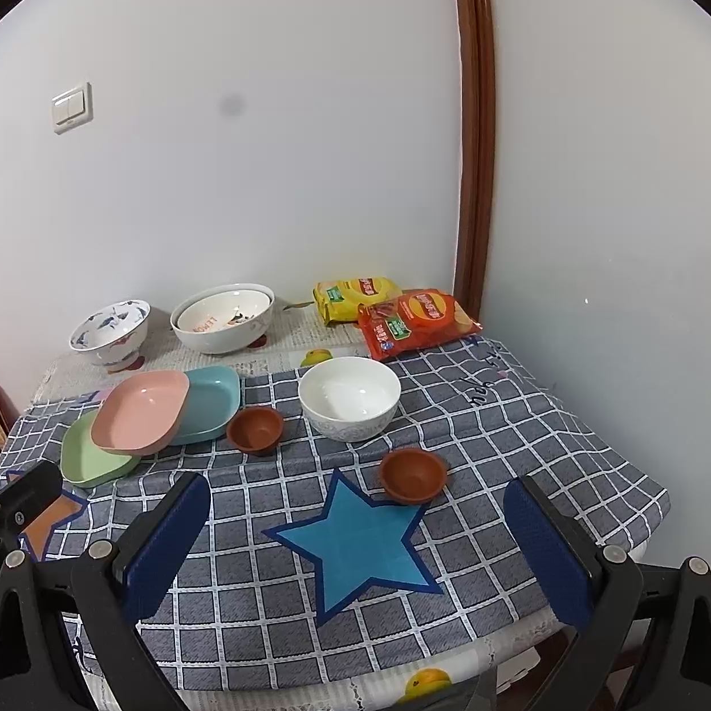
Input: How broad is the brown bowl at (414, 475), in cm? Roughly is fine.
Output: approx. 7 centimeters
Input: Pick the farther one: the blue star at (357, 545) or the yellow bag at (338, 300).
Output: the yellow bag
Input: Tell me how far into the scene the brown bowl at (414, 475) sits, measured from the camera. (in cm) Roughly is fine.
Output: approx. 37 centimeters
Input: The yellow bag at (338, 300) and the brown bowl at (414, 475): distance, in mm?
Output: approx. 372 millimeters
